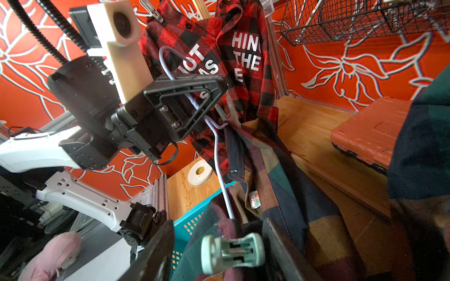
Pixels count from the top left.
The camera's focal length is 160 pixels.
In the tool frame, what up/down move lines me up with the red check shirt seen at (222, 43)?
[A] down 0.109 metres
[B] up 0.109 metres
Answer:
B
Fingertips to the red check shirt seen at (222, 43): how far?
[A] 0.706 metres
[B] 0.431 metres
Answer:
B
